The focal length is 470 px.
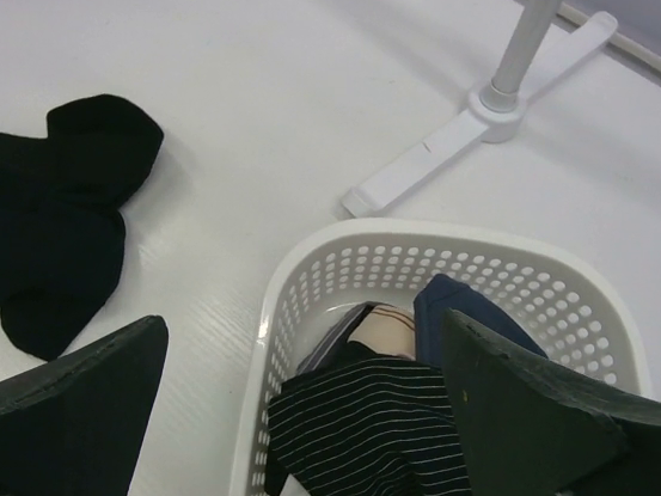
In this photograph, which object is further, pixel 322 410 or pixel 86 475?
pixel 322 410

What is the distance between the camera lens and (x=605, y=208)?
440 mm

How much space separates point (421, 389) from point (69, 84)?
0.423m

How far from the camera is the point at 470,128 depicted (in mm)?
439

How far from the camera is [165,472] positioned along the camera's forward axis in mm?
317

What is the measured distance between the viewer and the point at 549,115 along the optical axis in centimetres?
47.9

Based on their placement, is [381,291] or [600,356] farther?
[381,291]

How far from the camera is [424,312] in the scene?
0.909ft

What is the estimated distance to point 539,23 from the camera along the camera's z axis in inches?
14.23

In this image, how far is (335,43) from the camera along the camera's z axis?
49.2 centimetres

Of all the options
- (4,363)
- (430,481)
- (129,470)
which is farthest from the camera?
(4,363)

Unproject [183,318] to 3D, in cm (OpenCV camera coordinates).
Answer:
(-11.4, 5.5, 36.2)

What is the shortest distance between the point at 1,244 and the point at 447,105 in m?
0.398

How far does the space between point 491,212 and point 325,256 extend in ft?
0.616

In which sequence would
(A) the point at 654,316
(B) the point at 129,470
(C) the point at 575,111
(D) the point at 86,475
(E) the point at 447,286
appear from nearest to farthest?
(D) the point at 86,475 → (B) the point at 129,470 → (E) the point at 447,286 → (A) the point at 654,316 → (C) the point at 575,111

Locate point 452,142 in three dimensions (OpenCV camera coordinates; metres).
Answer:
(0.109, -0.094, 0.431)

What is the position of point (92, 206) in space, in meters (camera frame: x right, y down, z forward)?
(-0.179, -0.031, 0.351)

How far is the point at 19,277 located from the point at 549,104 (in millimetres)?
492

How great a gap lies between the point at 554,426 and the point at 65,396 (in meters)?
0.088

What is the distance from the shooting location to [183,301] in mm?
367

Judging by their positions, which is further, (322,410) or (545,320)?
(545,320)

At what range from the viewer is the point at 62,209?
0.336m

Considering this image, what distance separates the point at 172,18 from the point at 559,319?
0.461m
